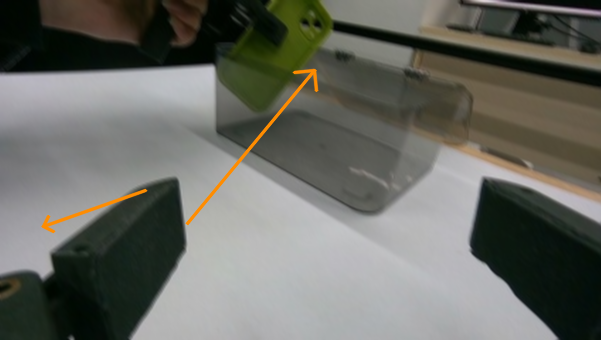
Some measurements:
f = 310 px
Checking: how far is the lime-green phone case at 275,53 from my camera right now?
364 millimeters
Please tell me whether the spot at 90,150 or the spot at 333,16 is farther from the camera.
the spot at 333,16
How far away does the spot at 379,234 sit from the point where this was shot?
243 millimeters
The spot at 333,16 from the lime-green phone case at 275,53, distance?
1332 millimeters
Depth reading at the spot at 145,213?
72 millimeters
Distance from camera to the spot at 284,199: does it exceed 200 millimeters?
yes
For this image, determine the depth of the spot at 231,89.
324 millimeters
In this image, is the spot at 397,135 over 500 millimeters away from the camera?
no
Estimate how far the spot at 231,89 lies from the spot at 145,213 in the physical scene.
271 millimeters
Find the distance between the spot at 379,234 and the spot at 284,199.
84 millimeters
